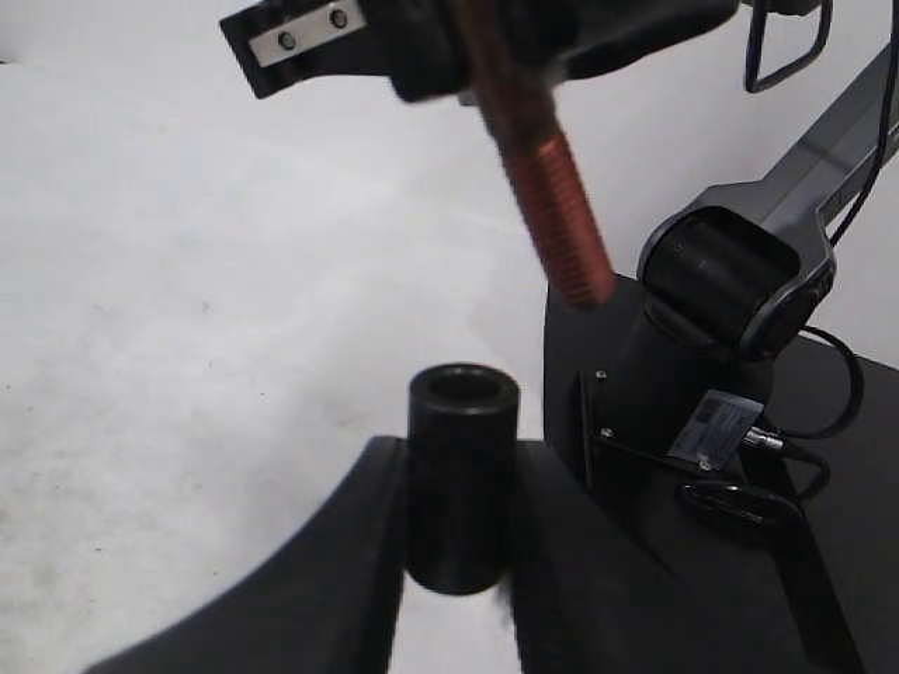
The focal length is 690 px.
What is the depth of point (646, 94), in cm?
64.4
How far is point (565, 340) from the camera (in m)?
0.583
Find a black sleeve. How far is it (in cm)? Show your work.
Position in the image: (464, 476)
Edge pixels: (456, 596), (465, 363)
Span in pixels = sqrt((465 - 456)**2 + (596 - 363)**2) = 233 px
True span ~ 3.7 cm
Distance from the camera = focal length * true span / span in pixels = 690 * 3.7 / 233 = 11.0 cm
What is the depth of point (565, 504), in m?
0.093
